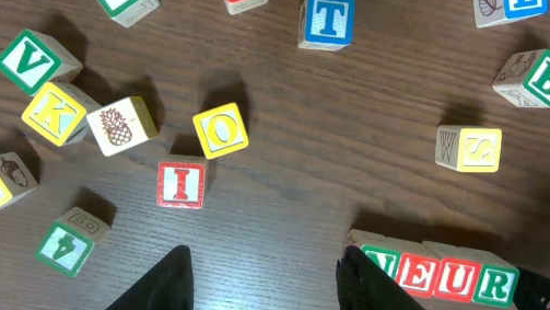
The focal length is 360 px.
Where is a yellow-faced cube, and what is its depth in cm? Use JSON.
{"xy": [220, 128], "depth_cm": 22.8}
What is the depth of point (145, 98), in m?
0.25
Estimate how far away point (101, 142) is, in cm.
22.4
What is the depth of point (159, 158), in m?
0.26
